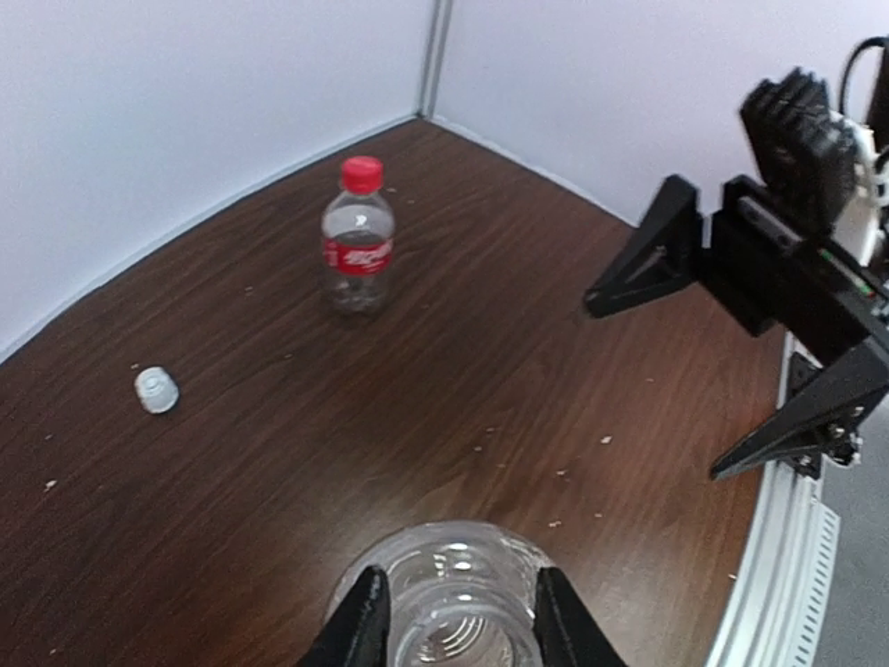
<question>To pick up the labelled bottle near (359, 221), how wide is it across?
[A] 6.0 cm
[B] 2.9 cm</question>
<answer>A</answer>
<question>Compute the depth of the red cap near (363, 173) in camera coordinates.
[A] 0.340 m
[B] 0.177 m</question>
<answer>A</answer>
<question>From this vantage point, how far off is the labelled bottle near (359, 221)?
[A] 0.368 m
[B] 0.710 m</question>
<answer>A</answer>
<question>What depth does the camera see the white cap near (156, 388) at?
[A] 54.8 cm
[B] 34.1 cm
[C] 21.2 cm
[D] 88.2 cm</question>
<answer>B</answer>
